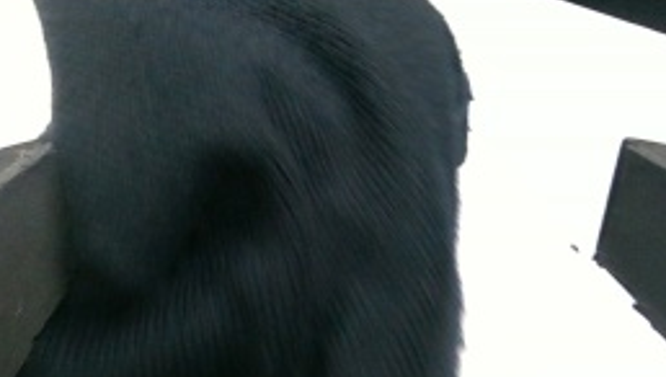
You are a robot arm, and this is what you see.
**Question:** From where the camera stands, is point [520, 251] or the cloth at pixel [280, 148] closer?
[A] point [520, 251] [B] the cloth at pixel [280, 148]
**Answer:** B

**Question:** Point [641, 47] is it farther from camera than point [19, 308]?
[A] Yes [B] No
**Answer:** A

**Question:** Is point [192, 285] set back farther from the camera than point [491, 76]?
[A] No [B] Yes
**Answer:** A

